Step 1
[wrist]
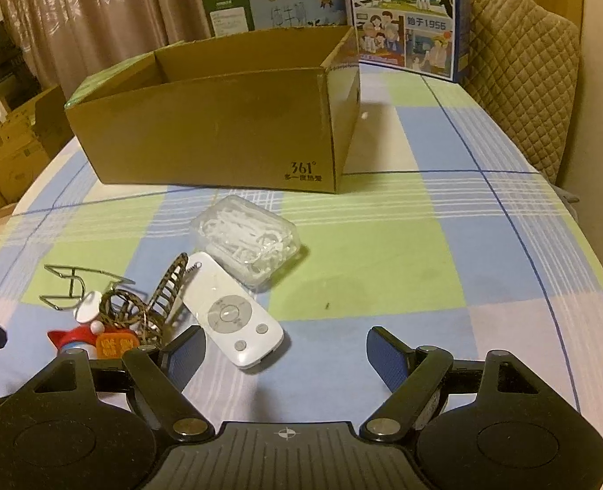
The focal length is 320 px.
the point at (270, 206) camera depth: 32.3 centimeters.
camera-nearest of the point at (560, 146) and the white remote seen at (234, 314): The white remote seen at (234, 314).
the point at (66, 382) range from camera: 6.6 centimeters.
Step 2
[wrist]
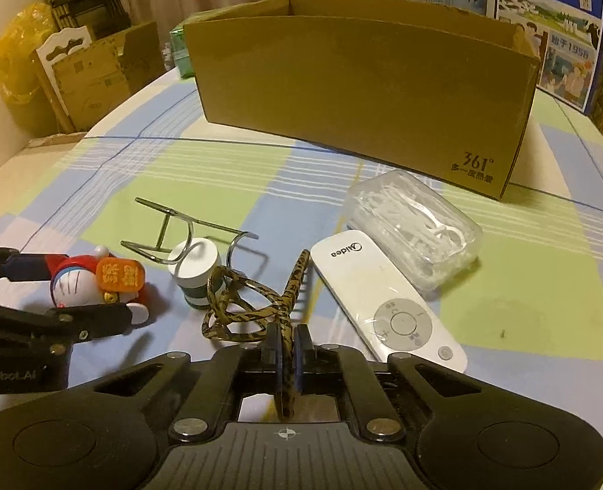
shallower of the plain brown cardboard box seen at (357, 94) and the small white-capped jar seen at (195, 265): The small white-capped jar.
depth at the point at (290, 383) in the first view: 19.6 centimeters.
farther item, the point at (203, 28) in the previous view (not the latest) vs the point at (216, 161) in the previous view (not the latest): The point at (203, 28) in the previous view (not the latest).
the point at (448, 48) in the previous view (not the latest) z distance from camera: 47.4 centimeters.
